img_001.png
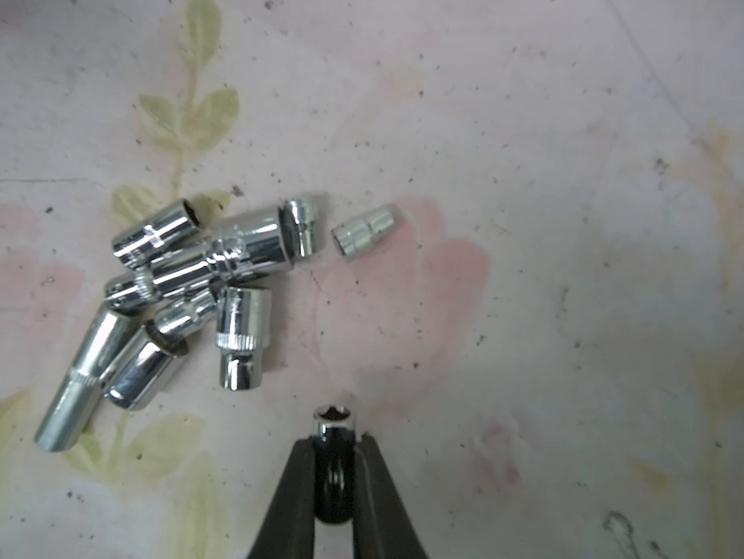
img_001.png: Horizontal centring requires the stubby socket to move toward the right.
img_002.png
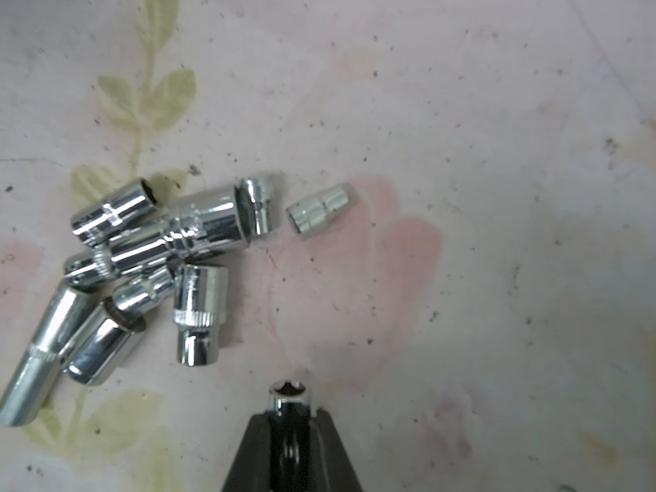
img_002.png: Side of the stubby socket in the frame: left.
